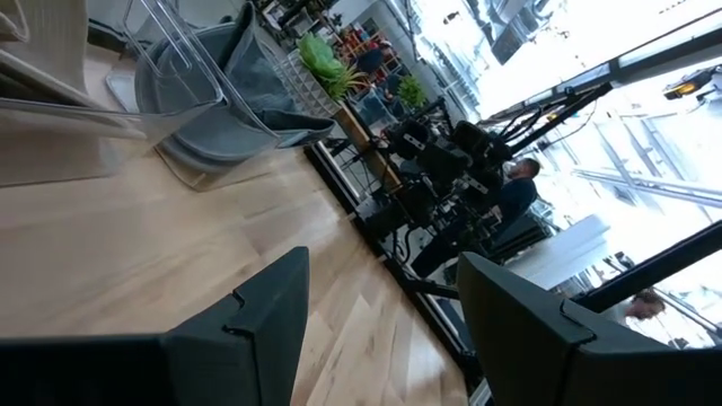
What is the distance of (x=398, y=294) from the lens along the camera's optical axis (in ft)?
2.478

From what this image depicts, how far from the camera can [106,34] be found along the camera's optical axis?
377 mm

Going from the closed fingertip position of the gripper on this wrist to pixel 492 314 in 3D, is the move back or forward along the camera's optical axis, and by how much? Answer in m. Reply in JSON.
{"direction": "back", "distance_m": 0.023}

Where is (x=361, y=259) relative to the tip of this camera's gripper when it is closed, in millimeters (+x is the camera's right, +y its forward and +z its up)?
(-14, 582, -82)

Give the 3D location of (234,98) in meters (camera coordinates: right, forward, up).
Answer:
(-0.113, 0.318, 0.094)

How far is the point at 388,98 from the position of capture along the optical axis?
2.387 m

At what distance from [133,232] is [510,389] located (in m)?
0.287

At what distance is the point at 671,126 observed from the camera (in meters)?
3.823

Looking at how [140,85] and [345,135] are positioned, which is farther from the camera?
[345,135]

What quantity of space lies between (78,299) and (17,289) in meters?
0.029

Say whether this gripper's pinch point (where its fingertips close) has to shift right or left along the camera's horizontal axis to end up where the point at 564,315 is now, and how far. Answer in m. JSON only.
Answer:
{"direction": "right", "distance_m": 0.028}

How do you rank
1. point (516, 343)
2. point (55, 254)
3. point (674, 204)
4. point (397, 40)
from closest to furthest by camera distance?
point (516, 343) < point (55, 254) < point (674, 204) < point (397, 40)

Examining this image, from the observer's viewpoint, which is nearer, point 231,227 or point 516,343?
point 516,343

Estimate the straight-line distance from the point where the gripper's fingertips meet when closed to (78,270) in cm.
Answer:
22.1

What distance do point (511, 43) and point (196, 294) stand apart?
5.473m

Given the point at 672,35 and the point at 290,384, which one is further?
the point at 672,35

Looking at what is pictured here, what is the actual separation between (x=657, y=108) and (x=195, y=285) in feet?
16.314

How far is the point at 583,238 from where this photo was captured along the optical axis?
448.5 cm

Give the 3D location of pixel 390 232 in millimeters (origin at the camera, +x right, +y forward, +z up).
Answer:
(60, 802, -58)

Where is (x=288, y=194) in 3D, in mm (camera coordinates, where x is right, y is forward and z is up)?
(-119, 578, 19)

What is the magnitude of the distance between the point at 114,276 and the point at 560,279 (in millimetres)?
5061

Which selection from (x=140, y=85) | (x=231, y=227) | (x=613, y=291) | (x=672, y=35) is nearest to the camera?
(x=140, y=85)

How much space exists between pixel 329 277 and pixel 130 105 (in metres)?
0.319

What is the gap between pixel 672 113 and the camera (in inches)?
146.60

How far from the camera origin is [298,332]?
9.0 cm

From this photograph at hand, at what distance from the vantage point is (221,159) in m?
0.388

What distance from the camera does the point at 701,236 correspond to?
2.174 ft
